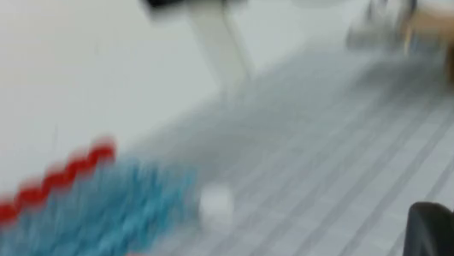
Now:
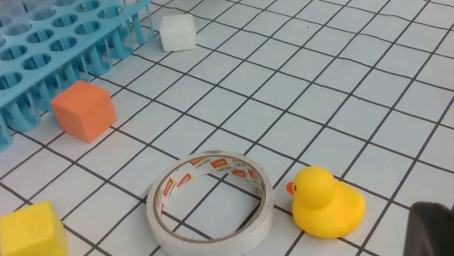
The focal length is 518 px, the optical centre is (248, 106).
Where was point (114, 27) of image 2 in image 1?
[158, 204]
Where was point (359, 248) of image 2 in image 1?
out of view
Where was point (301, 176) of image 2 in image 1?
out of view
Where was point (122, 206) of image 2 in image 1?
out of view
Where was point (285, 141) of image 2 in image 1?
out of view
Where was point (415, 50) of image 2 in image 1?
hidden
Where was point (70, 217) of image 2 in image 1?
out of view
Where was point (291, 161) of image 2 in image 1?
out of view
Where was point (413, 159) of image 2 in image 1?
out of view
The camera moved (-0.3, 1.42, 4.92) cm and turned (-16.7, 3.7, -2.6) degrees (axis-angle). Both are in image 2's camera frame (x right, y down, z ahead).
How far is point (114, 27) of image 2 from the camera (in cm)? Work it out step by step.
In image 1: (158, 204)
Lens distortion: small
Corrected for the turn = (158, 204) rotated by (16.7, -3.7, 2.6) degrees = (123, 47)
Shift in y = 47 - 27 = 20 px
Pixels from centre = 47 - 106 = -59 px
Depth = (focal length * move down - pixels from centre * move ahead) / shift = (518 * 1.42 - (-59) * 4.92) / 20 = (735.56 - (-290.28)) / 20 = 1025.84 / 20 = 51.3 cm
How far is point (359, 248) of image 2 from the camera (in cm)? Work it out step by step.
In image 1: out of view, so can't triangulate
Depth by eye: about 35.3 cm
